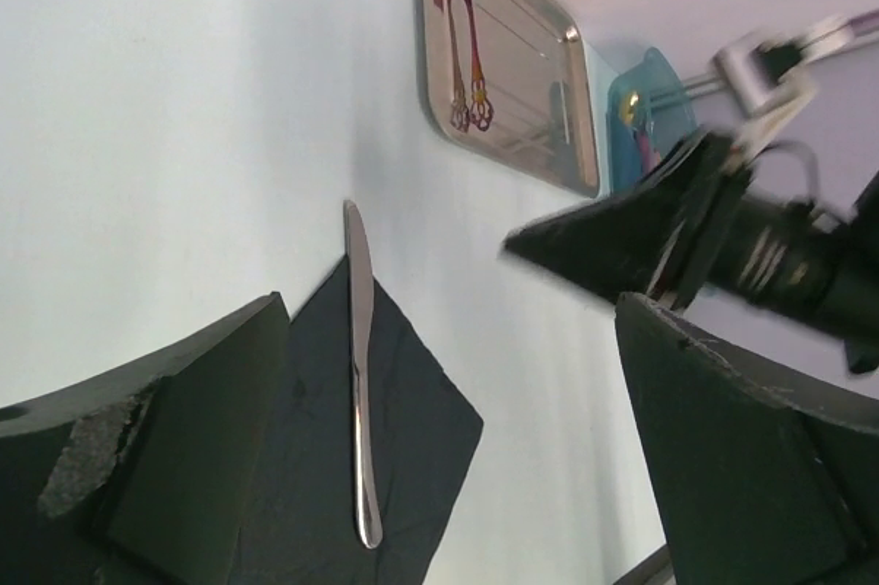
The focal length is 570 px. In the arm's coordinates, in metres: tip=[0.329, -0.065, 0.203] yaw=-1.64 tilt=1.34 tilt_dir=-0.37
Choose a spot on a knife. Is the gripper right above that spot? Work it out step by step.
Knife: at (357, 245)
Where the gripper would land: (125, 361)
Error right in the image ≈ 0.138 m
Error up in the image ≈ 0.091 m
Image right, in the arm's axes = (cos(yaw), sin(yaw)) = (cos(-1.64), sin(-1.64)) = (-0.069, -0.998)
Image up, in the arm's axes = (-sin(yaw), cos(yaw)) = (0.998, -0.069)
Move = error right × image right + error up × image up = 0.138 × (-0.069, -0.998) + 0.091 × (0.998, -0.069) = (0.081, -0.144) m
Goal = tip + move = (0.329, -0.065) + (0.081, -0.144) = (0.410, -0.209) m
Length of the move = √(0.081² + (-0.144)²) = 0.165 m
Lined up (within 0.02 m)? 0.165 ≥ 0.02, so no
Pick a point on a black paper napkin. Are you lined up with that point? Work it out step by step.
Black paper napkin: at (298, 540)
Where the gripper would land: (125, 361)
Error right in the image ≈ 0.109 m
Error up in the image ≈ -0.092 m
Image right, in the arm's axes = (cos(yaw), sin(yaw)) = (cos(-1.64), sin(-1.64)) = (-0.069, -0.998)
Image up, in the arm's axes = (-sin(yaw), cos(yaw)) = (0.998, -0.069)
Move = error right × image right + error up × image up = 0.109 × (-0.069, -0.998) + (-0.092) × (0.998, -0.069) = (-0.099, -0.102) m
Goal = tip + move = (0.329, -0.065) + (-0.099, -0.102) = (0.230, -0.167) m
Length of the move = √((-0.099)² + (-0.102)²) = 0.142 m
Lined up (within 0.02 m)? 0.142 ≥ 0.02, so no
